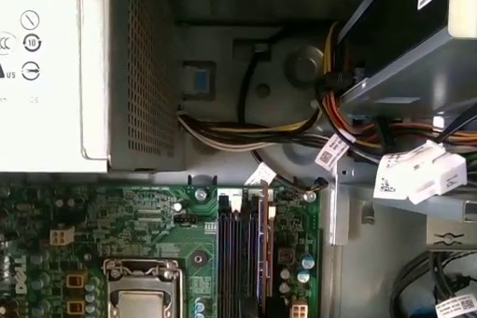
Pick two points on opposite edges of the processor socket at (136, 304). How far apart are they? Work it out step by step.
Real size ≈ 5.0 cm
Edges: (107, 307), (181, 302)
Apparent size = sqrt((181 - 107)^2 + (307 - 302)^2) = 74 px
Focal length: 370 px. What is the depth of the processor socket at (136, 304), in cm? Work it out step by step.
Distance = focal length * real size / apparent size = 370 * 5.0 / 74 = 25.0 cm
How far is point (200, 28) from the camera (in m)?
0.247
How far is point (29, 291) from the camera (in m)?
0.251
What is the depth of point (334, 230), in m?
0.253
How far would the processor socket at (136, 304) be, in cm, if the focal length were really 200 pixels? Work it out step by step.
Distance = focal length * real size / apparent size = 200 * 5.0 / 74 = 13.5 cm
